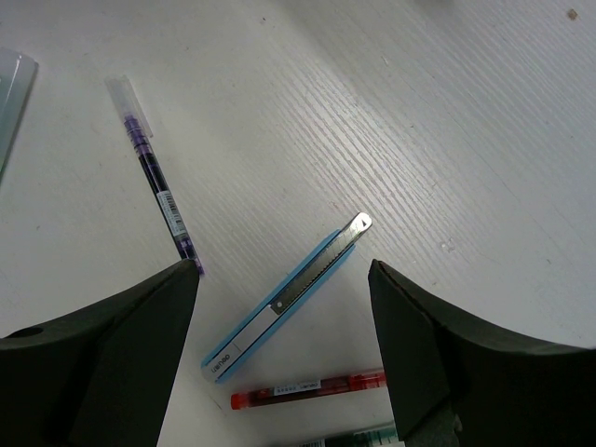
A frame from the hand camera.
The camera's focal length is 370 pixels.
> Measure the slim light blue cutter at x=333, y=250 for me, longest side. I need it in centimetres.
14.5 centimetres
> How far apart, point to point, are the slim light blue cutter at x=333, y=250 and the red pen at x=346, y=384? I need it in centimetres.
8.2 centimetres
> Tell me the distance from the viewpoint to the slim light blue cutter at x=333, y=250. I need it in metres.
0.228 metres
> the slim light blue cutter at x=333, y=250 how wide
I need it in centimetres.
1.9 centimetres
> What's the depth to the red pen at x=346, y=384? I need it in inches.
8.8 inches
